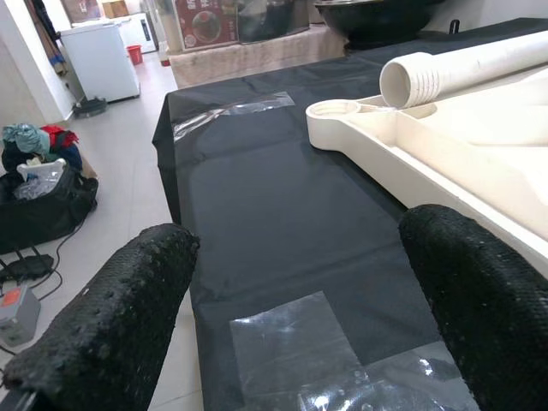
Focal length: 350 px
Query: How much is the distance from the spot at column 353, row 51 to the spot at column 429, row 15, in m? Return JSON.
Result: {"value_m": 0.20}
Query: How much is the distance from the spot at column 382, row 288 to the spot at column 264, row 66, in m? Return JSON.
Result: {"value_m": 1.11}
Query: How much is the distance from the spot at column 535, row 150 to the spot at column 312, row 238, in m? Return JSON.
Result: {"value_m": 0.20}
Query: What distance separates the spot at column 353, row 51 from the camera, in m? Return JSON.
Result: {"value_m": 0.94}
